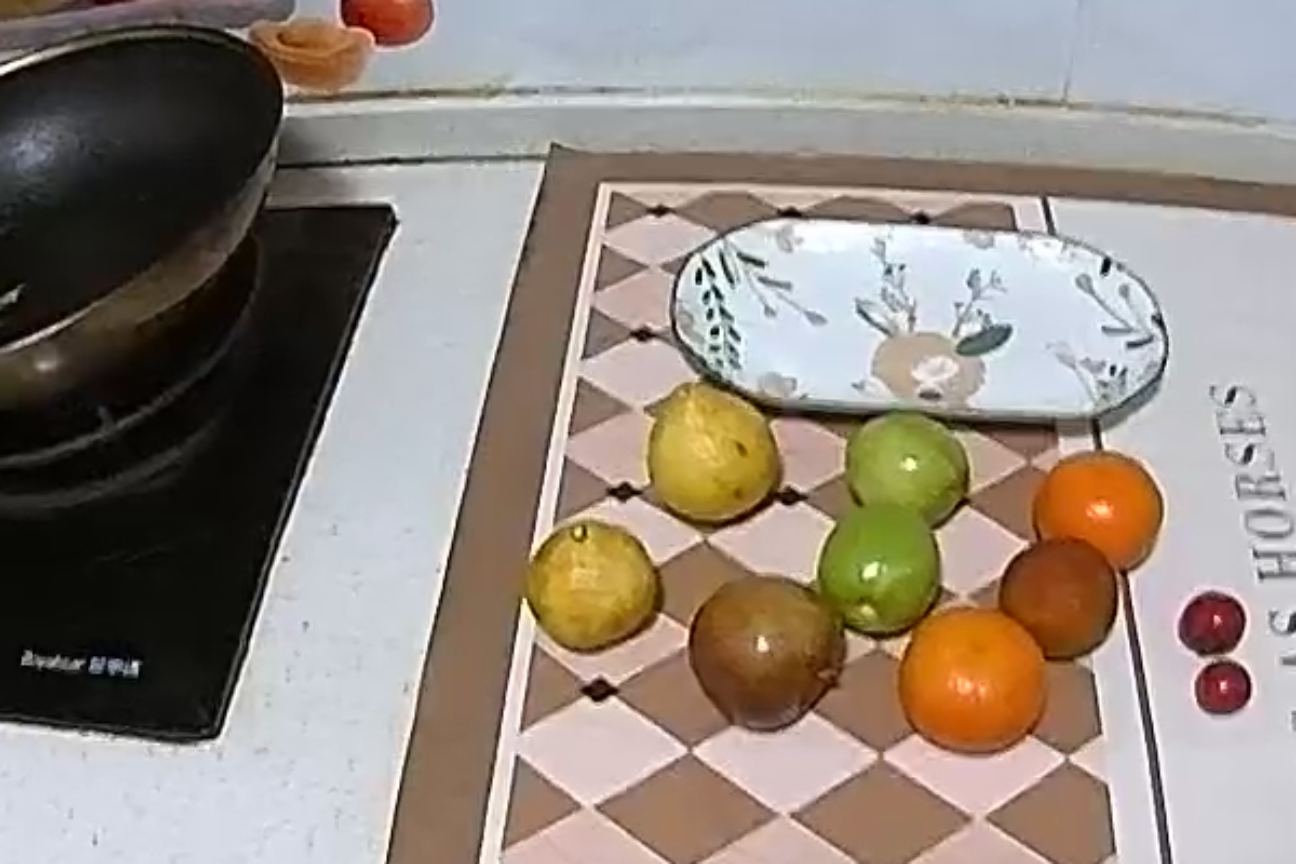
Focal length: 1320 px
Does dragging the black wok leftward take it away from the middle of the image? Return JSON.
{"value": "yes"}
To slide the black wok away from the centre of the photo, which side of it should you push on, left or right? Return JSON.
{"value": "right"}
